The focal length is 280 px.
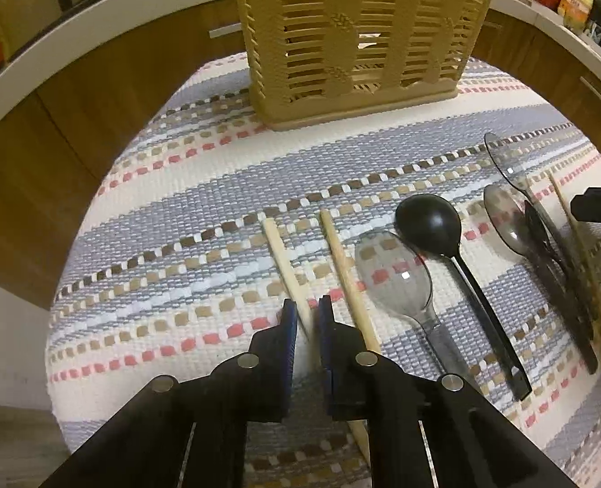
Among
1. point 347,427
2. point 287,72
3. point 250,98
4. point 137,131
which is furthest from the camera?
point 137,131

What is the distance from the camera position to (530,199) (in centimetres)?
15.1

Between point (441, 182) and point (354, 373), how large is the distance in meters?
0.139

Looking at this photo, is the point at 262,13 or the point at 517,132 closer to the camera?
the point at 262,13

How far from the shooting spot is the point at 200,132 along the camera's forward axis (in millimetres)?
186

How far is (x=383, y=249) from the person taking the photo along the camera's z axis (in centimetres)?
14.4

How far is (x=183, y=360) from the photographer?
123 mm

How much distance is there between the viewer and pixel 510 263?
136mm

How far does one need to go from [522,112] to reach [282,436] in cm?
35.1

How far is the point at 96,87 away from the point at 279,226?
1.001 feet

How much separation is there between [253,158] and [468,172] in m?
0.149

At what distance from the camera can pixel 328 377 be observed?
0.257ft

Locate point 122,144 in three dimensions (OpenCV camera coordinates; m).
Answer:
(-0.256, -0.140, 0.318)

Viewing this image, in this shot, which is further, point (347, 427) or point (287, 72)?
point (287, 72)

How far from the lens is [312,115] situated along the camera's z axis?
180 mm

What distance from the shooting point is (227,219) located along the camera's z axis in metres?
0.155

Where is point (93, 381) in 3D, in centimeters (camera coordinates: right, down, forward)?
(-12.4, 8.2, 11.5)

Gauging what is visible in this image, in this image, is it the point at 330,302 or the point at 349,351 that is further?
the point at 330,302

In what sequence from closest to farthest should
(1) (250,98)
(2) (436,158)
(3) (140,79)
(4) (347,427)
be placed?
(4) (347,427) → (2) (436,158) → (1) (250,98) → (3) (140,79)

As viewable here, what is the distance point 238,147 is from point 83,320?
6.12 inches

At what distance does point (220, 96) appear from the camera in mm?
204

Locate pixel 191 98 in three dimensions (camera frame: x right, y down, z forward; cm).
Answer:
(-9.7, -12.7, 20.5)

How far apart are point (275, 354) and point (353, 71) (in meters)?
0.169
